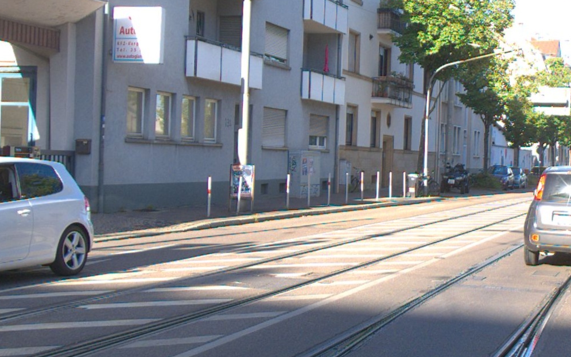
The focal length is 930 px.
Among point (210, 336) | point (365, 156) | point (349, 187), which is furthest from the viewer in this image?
point (365, 156)

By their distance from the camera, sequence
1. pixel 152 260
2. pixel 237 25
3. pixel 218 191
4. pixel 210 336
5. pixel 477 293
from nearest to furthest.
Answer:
pixel 210 336
pixel 477 293
pixel 152 260
pixel 218 191
pixel 237 25

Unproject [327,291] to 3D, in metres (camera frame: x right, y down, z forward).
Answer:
(0.48, 1.24, 10.72)

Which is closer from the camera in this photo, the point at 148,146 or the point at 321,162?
the point at 148,146

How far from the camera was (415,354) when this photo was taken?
731cm

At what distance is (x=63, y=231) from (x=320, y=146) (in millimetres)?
25794

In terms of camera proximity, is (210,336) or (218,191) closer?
(210,336)

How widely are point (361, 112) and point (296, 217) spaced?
16445mm

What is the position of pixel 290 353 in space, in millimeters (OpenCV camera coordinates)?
(40, 1301, 7289)

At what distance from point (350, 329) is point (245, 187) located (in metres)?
17.6

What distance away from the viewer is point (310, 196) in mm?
29291

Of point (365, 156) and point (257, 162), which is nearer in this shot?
point (257, 162)

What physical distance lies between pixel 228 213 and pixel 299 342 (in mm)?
16799

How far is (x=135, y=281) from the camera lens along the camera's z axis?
37.1ft

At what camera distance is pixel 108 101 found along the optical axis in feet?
76.6

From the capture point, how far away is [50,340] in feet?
25.5

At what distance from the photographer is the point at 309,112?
3573 cm

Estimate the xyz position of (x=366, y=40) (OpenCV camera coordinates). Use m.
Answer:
(3.69, -5.98, 41.94)

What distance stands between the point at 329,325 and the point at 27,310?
290 centimetres

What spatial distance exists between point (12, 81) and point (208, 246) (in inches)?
577

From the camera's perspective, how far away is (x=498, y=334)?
824 centimetres

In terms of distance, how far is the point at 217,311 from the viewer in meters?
9.26

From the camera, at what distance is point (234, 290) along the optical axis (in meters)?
10.6
